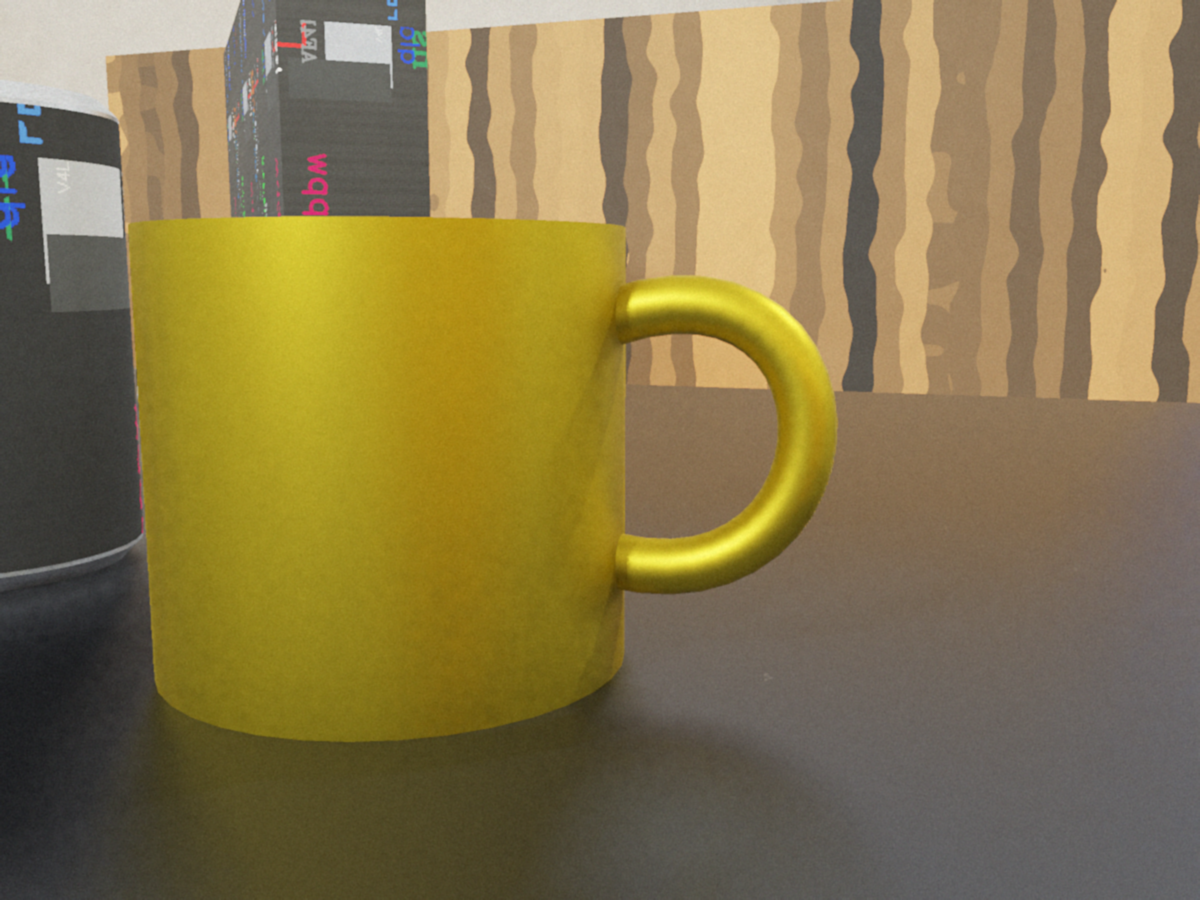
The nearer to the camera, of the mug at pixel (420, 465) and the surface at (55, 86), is the mug at pixel (420, 465).
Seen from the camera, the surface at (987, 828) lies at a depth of 14.9 cm.
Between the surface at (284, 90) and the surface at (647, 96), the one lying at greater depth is the surface at (647, 96).
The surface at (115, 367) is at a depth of 27.7 cm.
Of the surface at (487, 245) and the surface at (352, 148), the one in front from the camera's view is the surface at (487, 245).
